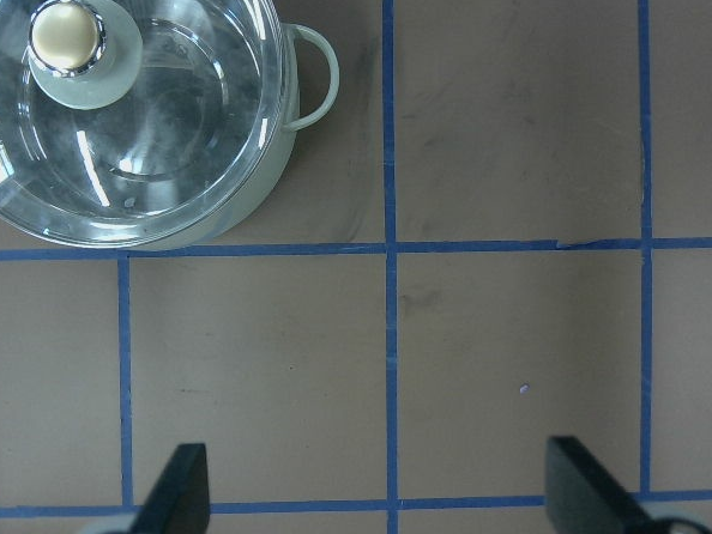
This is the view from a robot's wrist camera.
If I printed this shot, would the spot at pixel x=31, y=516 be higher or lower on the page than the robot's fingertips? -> lower
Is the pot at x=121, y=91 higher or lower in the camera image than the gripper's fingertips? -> higher
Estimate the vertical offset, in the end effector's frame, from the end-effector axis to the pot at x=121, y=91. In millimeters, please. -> 136 up
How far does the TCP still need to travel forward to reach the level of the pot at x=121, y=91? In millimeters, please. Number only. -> 189
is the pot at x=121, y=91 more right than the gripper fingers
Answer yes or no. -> no
